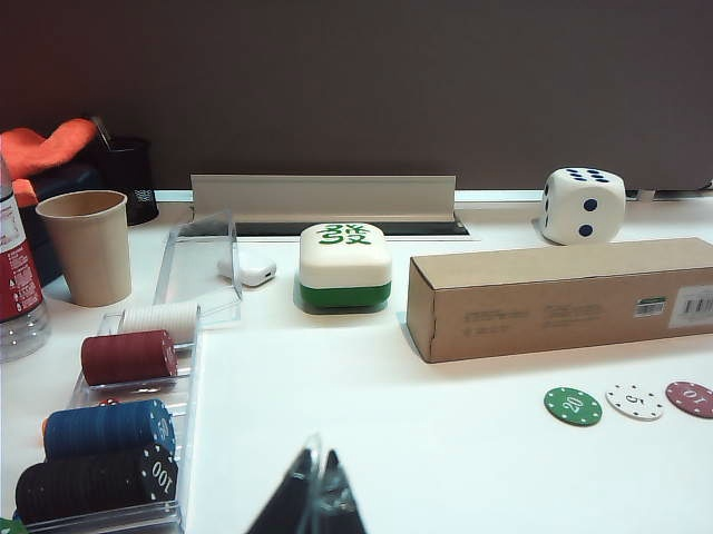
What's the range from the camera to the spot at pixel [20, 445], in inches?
Depth: 12.7 in.

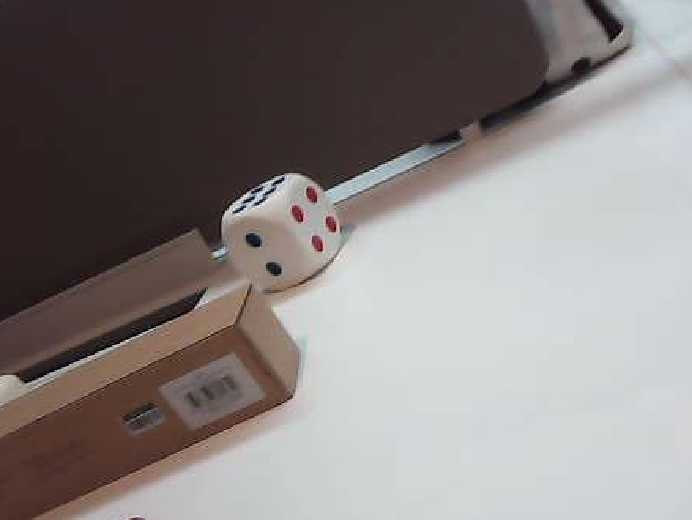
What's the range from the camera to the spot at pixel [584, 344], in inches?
Depth: 14.4 in.

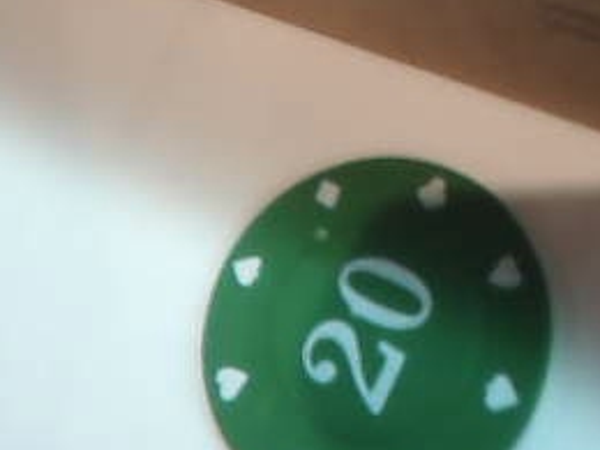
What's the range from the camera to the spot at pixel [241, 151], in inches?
Depth: 5.1 in.

